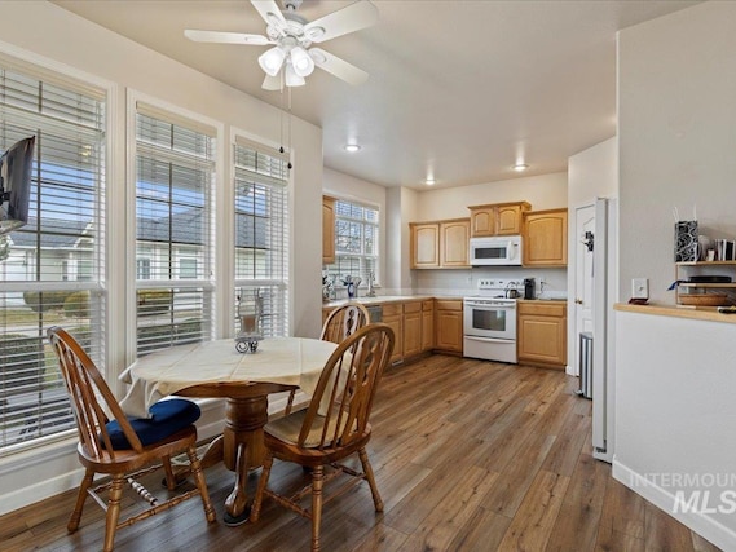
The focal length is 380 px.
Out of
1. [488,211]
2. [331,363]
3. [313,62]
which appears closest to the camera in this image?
[331,363]

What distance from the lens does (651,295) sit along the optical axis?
224 centimetres

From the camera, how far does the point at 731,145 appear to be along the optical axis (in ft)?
6.58

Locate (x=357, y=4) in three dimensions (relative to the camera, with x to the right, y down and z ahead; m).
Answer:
(-0.04, -1.12, 1.57)

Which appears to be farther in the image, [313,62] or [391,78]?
[391,78]

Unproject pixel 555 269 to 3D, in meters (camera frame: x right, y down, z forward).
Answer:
(2.72, -0.09, 5.44)

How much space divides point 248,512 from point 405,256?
489 cm

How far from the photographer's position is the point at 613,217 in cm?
250

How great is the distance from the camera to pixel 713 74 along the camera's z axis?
2.06 m

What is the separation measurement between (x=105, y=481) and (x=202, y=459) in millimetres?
610

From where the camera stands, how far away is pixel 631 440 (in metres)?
2.18

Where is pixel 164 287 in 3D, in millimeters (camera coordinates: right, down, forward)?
(-1419, 82, 2683)

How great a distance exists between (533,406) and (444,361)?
2028 millimetres

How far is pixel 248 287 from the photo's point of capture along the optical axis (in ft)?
10.6

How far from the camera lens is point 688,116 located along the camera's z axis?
2.13 metres

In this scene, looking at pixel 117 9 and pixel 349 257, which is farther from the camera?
pixel 349 257

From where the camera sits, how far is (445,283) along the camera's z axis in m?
6.49

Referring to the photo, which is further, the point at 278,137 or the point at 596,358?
the point at 278,137

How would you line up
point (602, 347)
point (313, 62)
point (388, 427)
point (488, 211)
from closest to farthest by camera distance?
point (313, 62) < point (602, 347) < point (388, 427) < point (488, 211)

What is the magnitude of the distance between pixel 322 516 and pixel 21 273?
6.79 feet

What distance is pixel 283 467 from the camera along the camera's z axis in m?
2.48

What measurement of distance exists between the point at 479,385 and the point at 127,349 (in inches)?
133

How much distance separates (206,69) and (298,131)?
0.97 m
